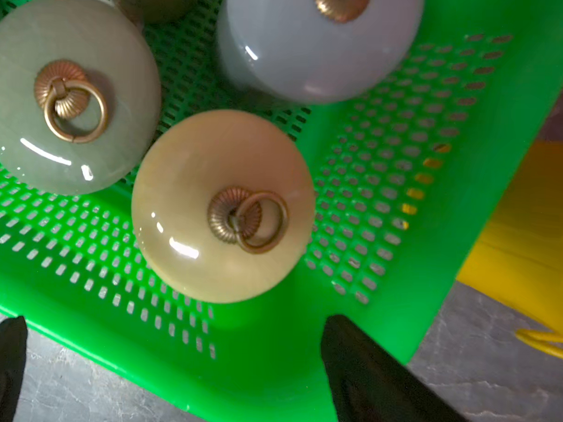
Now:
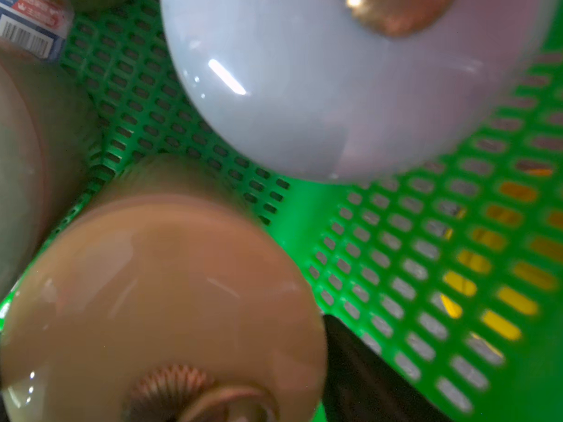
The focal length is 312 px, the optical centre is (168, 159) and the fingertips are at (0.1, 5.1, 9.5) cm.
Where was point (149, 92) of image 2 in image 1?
[192, 79]
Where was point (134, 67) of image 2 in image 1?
[182, 62]
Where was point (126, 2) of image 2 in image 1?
[180, 18]
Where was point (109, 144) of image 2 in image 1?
[168, 106]
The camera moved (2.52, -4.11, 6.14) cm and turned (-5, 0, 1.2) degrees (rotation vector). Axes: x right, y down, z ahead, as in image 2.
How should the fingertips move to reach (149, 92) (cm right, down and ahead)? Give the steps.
Match in image 1: (192, 79)
Lens distortion: small, but non-square pixels can throw off triangulation
Estimated depth: about 15.1 cm
Right of the camera: about -0.9 cm
Down from the camera: about -3.0 cm
Offset = (right, down, depth) - fingertips = (-0.9, -3.0, 15.1) - (0.1, 5.1, 9.5) = (-1.0, -8.1, 5.6) cm
Between the fingers? no
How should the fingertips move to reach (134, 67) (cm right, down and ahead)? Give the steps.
Match in image 1: (182, 62)
Lens distortion: small
With the camera's turn undone = (182, 62) rotated by (5, 0, -1.2) degrees = (180, 31)
Parallax in x = 180 - 134 = 46 px
Pixels from centre = 180 - 168 = 12 px
Depth = (focal length * move right - pixels from centre * move ahead) / parallax = (312 * 2.52 - 12 * 6.14) / 46 = (786.24 - 73.68) / 46 = 712.56 / 46 = 15.5 cm
Right of the camera: about -1.7 cm
Down from the camera: about -4.2 cm
Offset = (right, down, depth) - fingertips = (-1.7, -4.2, 15.5) - (0.1, 5.1, 9.5) = (-1.8, -9.3, 6.0) cm
Between the fingers? no
